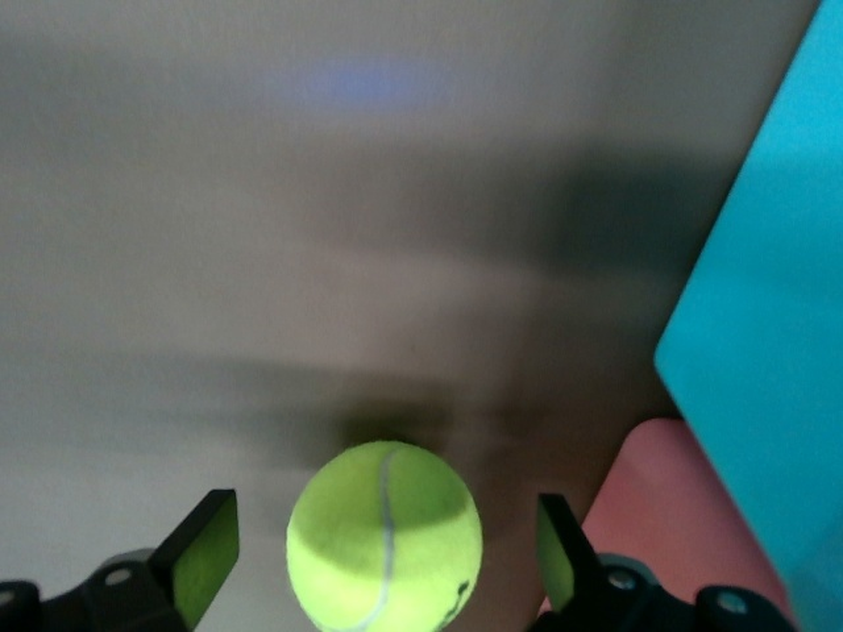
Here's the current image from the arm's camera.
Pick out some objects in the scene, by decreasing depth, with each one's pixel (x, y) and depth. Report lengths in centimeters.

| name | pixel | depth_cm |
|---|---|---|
| pink object | [661, 504] | 16.7 |
| yellow-green tennis ball | [386, 536] | 14.1 |

